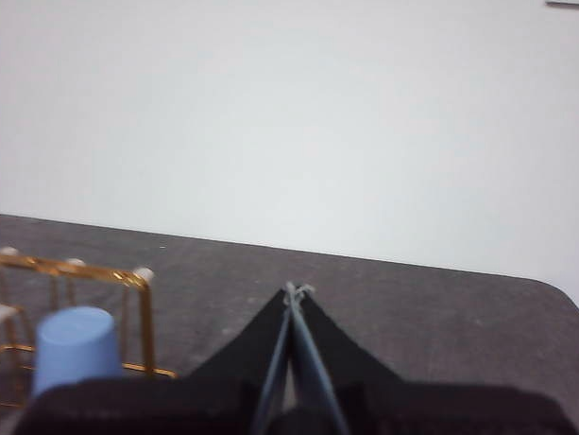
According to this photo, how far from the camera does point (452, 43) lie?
2.203 feet

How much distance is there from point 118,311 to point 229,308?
0.511ft

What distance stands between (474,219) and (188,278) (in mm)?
516

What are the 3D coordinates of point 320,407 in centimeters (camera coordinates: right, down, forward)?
(0.6, 3.8, 8.6)

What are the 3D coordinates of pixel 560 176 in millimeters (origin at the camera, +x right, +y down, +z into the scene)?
(461, -70, 722)

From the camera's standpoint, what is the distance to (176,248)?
2.623 feet

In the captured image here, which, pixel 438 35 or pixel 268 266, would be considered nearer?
pixel 438 35

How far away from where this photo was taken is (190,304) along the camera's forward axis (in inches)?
25.25

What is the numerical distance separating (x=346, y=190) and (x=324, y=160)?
2.73 inches

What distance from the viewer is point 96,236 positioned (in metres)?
0.821

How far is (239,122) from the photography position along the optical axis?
29.84 inches

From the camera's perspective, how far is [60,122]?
78.7 cm

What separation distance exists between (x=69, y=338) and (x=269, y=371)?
0.322 m

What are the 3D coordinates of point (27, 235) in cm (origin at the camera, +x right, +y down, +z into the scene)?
(-48.6, 3.4, 80.3)

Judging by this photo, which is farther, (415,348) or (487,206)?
(487,206)

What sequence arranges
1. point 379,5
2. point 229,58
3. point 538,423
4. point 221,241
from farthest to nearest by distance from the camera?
point 221,241, point 229,58, point 379,5, point 538,423

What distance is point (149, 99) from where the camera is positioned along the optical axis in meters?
0.757

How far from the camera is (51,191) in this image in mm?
845

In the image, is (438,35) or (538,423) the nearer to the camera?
(538,423)

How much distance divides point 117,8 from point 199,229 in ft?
1.330

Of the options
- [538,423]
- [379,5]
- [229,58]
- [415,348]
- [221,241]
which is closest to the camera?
[538,423]

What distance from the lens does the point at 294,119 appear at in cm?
74.7

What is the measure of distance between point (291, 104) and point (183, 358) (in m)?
0.445
